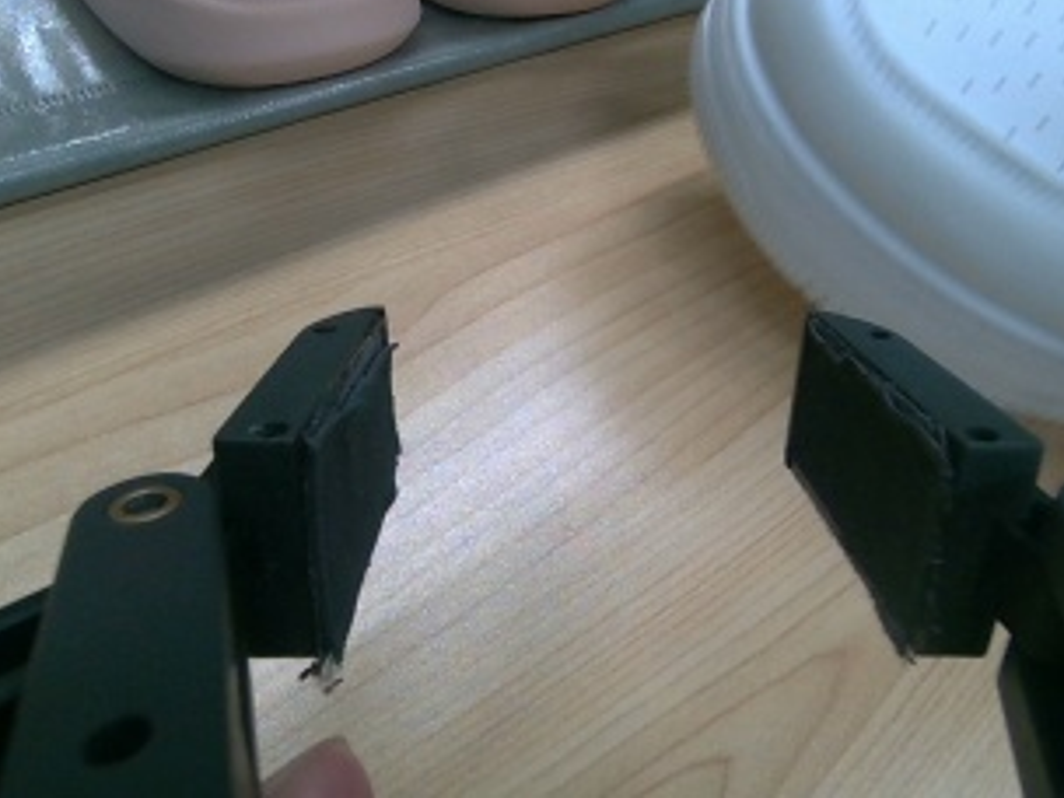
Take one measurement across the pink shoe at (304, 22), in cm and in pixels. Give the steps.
Actual size ~ 8.2 cm
Edge pixels: (106, 22), (414, 22)
Size in pixels = 414 - 106 = 308 px
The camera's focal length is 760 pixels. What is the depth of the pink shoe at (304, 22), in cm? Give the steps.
Distance from the camera = focal length * actual size / size in pixels = 760 * 8.2 / 308 = 20.2 cm
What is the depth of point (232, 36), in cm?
19.2
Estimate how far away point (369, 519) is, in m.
0.10
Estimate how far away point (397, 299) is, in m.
0.20
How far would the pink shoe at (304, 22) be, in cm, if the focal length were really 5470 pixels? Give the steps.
Distance from the camera = focal length * actual size / size in pixels = 5470 * 8.2 / 308 = 145.6 cm
